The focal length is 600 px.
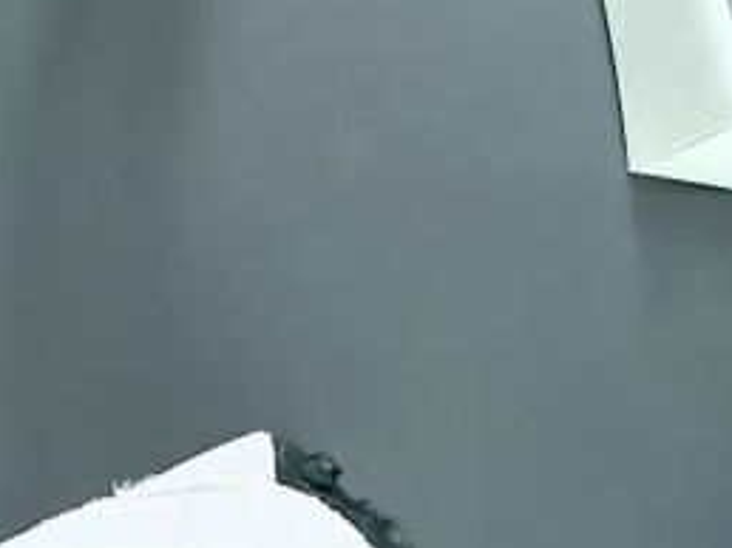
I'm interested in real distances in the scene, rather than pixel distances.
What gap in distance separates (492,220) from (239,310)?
177 mm

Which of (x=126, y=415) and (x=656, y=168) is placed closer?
(x=126, y=415)

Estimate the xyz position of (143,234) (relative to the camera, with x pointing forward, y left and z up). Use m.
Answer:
(0.366, 0.142, 0.030)

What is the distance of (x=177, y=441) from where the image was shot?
351mm

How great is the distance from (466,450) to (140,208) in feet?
0.874

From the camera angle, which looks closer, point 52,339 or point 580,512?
point 52,339

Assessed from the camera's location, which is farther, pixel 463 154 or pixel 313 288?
pixel 463 154

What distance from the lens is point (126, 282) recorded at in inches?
14.21

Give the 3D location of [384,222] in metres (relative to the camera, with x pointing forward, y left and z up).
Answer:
(0.388, -0.012, 0.034)

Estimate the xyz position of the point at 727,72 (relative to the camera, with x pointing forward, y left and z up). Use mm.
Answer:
(294, -208, 131)

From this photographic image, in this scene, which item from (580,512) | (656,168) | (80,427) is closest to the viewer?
(80,427)

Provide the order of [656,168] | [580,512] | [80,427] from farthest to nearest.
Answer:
[656,168]
[580,512]
[80,427]

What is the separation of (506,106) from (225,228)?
0.700 feet

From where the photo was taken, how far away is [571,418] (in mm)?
387

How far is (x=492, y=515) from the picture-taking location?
37.1 cm

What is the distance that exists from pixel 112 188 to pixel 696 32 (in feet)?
1.272

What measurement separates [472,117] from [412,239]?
101 mm

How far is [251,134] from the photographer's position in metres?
0.385

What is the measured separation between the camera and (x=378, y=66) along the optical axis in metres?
0.405

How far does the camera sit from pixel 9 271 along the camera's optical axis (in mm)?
351

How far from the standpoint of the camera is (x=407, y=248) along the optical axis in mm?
388

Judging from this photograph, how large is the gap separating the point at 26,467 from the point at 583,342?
1.281 ft

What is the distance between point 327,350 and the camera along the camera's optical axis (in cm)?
37.2
